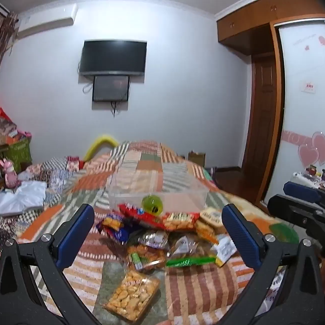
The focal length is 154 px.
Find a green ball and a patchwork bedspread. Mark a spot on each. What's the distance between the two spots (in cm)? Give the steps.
Green ball: at (152, 204), depth ≈ 32.4 cm
Patchwork bedspread: at (198, 282), depth ≈ 18.6 cm
Offset across the image ≈ 13.0 cm
Depth offset = 32.4 − 18.6 = 13.8 cm
Straight-line distance = √(offset across the image² + depth offset²) = √(13.0² + 13.8²) = 19.0 cm
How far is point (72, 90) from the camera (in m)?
1.38
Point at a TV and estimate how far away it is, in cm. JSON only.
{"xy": [113, 57], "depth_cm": 133.5}
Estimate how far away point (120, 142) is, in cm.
174.4
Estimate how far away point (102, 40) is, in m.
1.21
